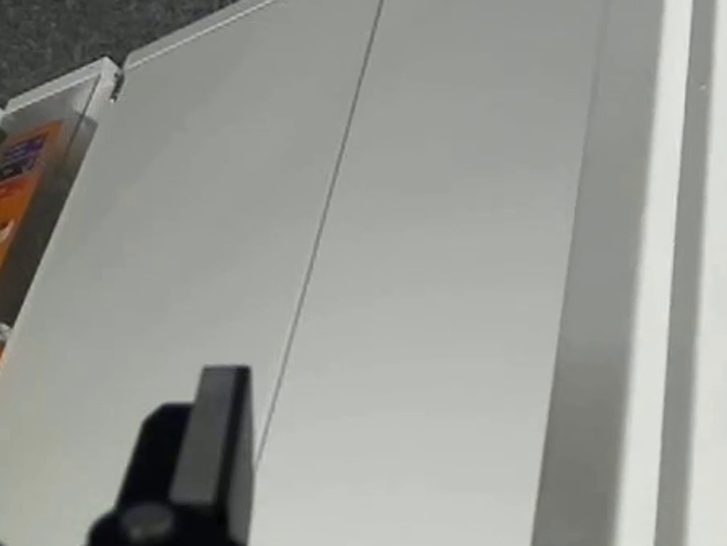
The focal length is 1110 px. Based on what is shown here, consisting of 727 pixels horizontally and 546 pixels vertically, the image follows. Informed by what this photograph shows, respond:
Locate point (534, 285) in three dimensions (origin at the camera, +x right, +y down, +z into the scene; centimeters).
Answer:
(17.1, 1.2, 112.2)

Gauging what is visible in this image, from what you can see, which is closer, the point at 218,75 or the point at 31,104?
the point at 218,75

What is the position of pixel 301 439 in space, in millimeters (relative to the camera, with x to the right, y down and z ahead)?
(-69, 182, 1214)

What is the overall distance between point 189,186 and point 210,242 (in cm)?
16.1

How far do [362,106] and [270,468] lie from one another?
1.742 ft

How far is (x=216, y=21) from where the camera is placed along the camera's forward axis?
1.939m

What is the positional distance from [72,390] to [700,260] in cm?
141.5

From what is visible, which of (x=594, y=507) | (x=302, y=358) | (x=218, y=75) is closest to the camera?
(x=594, y=507)

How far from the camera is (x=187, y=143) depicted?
69.61 inches

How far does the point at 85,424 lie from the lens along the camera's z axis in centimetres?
150.9

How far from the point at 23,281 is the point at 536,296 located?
1.089m

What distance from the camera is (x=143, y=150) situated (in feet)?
6.064

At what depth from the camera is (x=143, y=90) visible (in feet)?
6.497

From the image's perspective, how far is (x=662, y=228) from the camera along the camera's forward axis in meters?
0.235

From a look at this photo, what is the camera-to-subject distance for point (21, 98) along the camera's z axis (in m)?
2.285

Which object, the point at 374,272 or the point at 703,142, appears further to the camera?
the point at 374,272

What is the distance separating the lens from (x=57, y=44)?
2.126 metres

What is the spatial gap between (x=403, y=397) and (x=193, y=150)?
735 mm

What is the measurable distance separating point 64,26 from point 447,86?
0.973 meters

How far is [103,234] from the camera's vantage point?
1781 mm

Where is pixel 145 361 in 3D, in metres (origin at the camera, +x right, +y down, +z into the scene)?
(-0.297, 0.120, 1.499)

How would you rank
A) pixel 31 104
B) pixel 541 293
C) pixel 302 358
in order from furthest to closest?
pixel 31 104 > pixel 302 358 > pixel 541 293

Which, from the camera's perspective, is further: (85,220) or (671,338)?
(85,220)
